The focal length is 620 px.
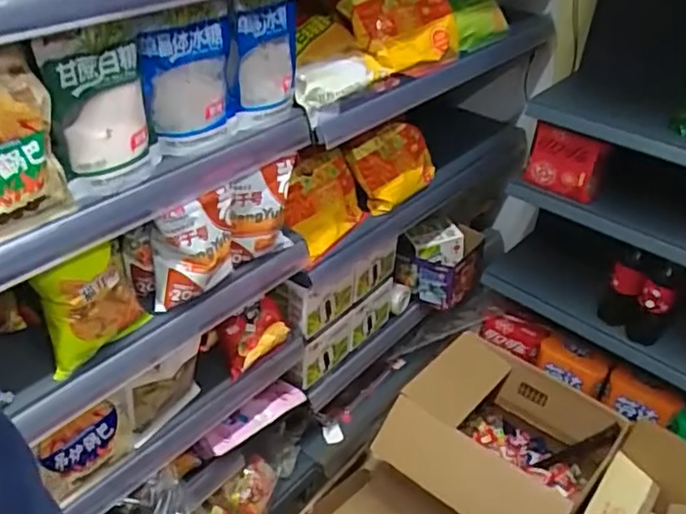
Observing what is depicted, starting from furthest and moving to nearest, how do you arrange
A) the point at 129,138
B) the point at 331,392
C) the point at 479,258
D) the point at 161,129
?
the point at 479,258, the point at 331,392, the point at 161,129, the point at 129,138

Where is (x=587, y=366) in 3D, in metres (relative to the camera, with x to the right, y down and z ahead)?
(0.609, 0.272, 1.564)

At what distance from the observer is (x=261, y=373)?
117.2cm

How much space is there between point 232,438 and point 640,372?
96.6 centimetres

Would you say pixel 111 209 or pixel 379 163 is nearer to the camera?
pixel 111 209

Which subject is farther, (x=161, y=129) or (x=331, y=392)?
(x=331, y=392)

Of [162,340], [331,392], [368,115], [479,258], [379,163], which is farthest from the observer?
[479,258]

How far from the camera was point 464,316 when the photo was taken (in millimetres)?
1728

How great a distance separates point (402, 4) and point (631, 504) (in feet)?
3.878

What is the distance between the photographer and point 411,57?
1162 millimetres

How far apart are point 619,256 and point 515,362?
0.396 metres

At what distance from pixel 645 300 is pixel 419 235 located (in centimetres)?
52.8

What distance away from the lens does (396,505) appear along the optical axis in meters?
1.500

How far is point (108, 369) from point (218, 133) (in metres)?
0.359

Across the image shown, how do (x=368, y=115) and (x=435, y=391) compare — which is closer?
(x=368, y=115)

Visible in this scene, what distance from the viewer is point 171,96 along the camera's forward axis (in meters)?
0.786

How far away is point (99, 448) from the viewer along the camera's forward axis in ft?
3.026

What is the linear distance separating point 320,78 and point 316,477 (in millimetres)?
955

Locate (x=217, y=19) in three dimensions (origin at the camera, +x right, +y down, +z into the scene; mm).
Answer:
(-158, -299, 778)

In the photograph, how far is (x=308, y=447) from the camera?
1.489 m

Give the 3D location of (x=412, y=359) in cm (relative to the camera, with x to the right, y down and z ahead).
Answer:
(18.7, 27.6, 168.3)

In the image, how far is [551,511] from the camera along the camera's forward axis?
1281 mm

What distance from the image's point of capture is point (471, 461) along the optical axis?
137.6cm
